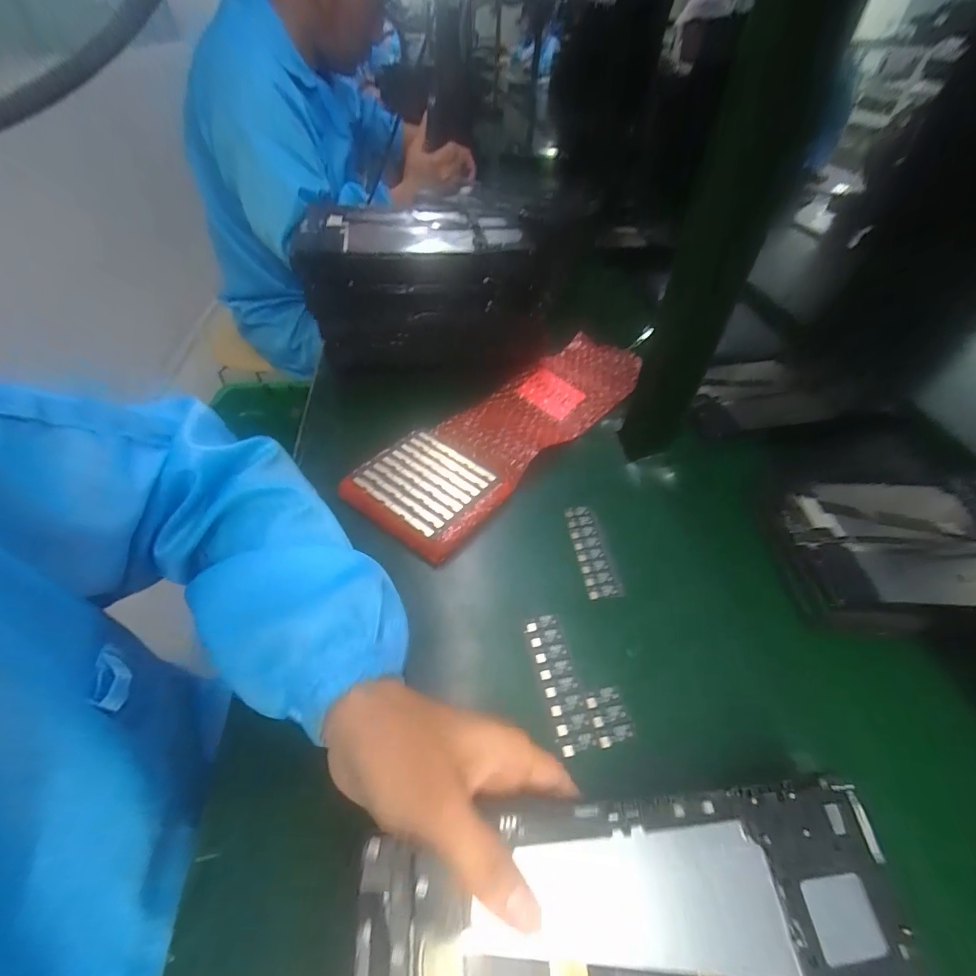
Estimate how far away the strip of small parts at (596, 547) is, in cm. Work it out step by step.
Edge pixels: (575, 506), (608, 598)
Actual size: about 8.5 cm
Size in the image = sqrt((608 - 575)^2 + (598 - 506)^2) = 98 px
Focal length: about 440 px
Depth = focal length * actual size / size in the image = 440 * 8.5 / 98 = 38.2 cm
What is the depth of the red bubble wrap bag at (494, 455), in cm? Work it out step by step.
Edge pixels: (382, 529), (593, 340)
Actual size: about 31.9 cm
Size in the image = sqrt((593 - 382)^2 + (529 - 340)^2) = 283 px
Depth = focal length * actual size / size in the image = 440 * 31.9 / 283 = 49.6 cm
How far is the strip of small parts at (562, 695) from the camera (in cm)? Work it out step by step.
Edge pixels: (540, 616), (581, 752)
Actual size: about 10.0 cm
Size in the image = sqrt((581 - 540)^2 + (752 - 616)^2) = 142 px
Depth = focal length * actual size / size in the image = 440 * 10.0 / 142 = 31.0 cm
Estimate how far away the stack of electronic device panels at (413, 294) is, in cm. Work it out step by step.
Edge pixels: (289, 258), (538, 258)
Actual size: about 29.8 cm
Size in the image = 538 - 289 = 249 px
Depth = focal length * actual size / size in the image = 440 * 29.8 / 249 = 52.7 cm
